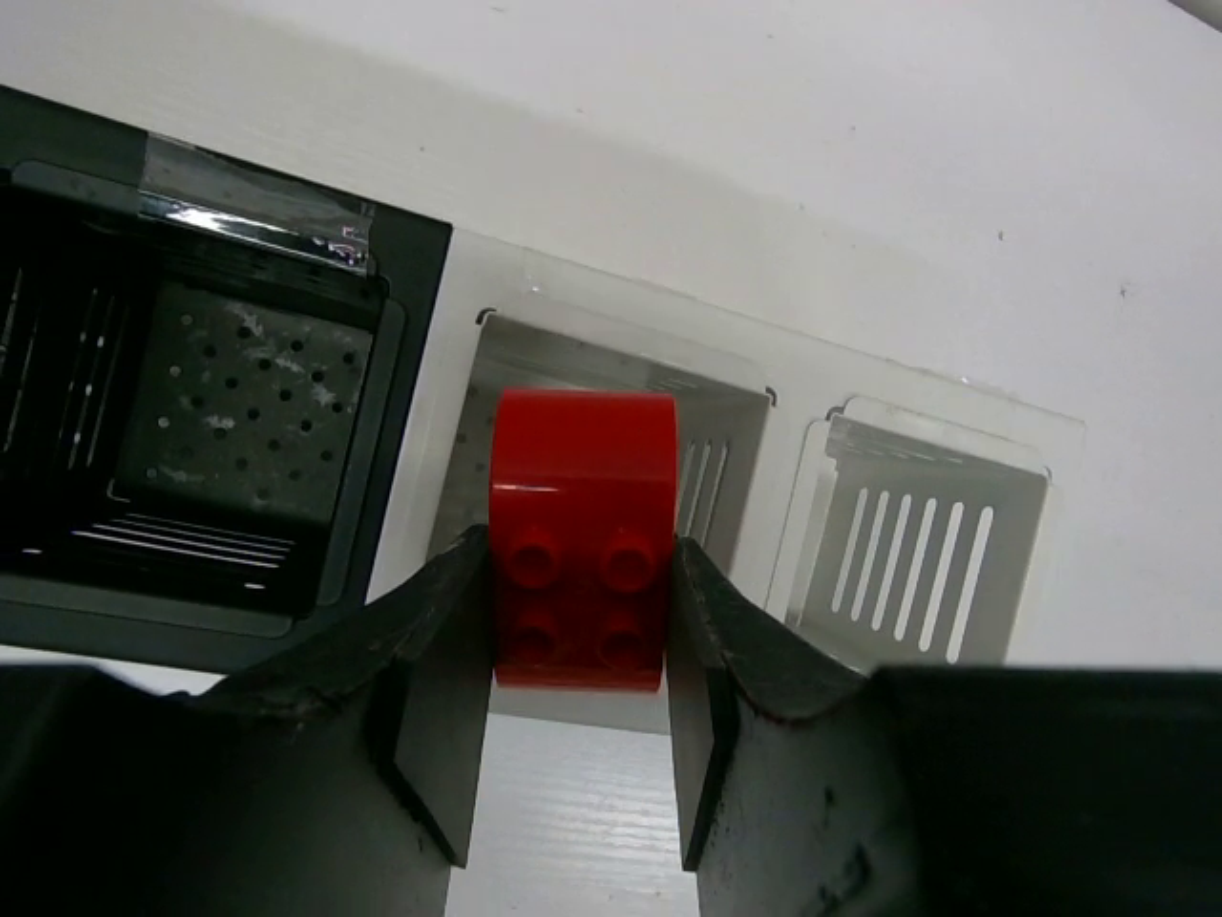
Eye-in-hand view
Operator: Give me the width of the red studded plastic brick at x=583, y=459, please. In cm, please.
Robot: About 3.2 centimetres
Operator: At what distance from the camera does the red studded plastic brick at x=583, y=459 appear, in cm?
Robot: About 12.8 centimetres
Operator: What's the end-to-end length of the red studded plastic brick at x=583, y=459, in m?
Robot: About 0.054 metres
